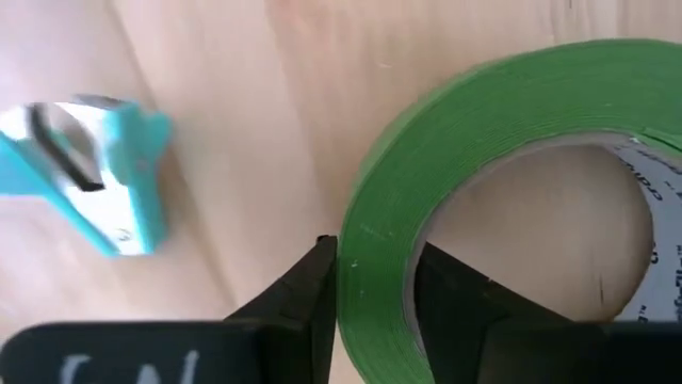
As for the spot at pixel [465, 45] and the green tape roll at [512, 97], the farther away is the spot at pixel [465, 45].
Seen from the camera, of the spot at pixel [561, 254] and the spot at pixel [609, 124] the further one is the spot at pixel [561, 254].
The spot at pixel [200, 281] lies at roughly 5.2 inches from the camera.
Given the spot at pixel [626, 306] and the spot at pixel [82, 310], the farther one from the lens is the spot at pixel [82, 310].
Going straight from the spot at pixel [561, 254] to the green tape roll at [512, 97] covers 2.7 inches.
Seen from the camera, the spot at pixel [496, 21] lies at a depth of 3.9 inches.
